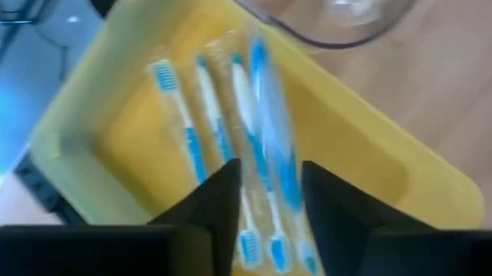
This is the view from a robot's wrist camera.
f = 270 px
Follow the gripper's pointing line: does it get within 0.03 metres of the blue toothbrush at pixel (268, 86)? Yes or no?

yes

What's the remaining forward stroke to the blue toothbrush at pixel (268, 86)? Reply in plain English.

Close to 0.120 metres.

